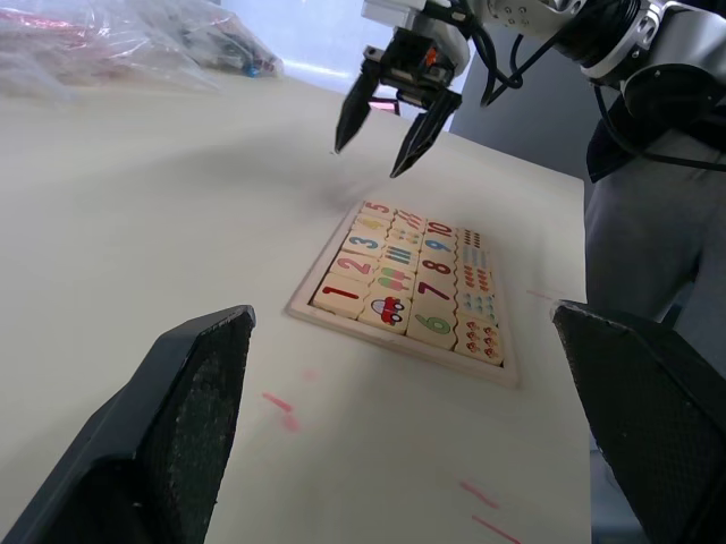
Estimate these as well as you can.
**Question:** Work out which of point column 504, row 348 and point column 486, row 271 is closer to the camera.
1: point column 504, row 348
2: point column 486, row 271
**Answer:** 1

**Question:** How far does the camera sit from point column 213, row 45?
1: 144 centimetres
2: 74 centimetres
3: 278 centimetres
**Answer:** 2

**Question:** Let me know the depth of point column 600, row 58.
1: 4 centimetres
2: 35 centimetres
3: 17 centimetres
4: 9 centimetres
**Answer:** 2

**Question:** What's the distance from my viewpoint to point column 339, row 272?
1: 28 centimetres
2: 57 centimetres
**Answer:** 1

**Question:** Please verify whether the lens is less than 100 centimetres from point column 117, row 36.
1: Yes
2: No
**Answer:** 1

